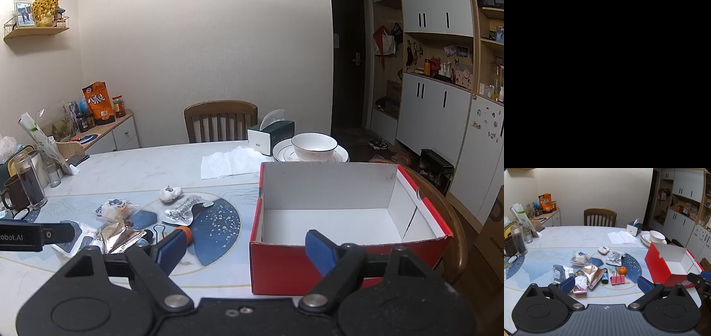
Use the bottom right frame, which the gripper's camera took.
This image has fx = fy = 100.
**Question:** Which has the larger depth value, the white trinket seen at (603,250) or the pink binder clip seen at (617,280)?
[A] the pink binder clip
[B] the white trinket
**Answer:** B

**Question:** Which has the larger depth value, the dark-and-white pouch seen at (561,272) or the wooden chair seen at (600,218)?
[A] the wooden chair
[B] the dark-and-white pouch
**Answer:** A

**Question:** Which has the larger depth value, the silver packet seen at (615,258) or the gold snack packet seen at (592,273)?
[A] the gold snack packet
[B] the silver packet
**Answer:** B

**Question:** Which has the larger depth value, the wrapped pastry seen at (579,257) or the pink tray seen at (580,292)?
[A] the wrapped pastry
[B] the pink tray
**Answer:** A

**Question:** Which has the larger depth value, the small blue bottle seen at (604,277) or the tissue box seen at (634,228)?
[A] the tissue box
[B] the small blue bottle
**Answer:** A

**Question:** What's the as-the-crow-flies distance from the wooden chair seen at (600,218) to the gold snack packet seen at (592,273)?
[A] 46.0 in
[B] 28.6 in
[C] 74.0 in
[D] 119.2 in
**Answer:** A

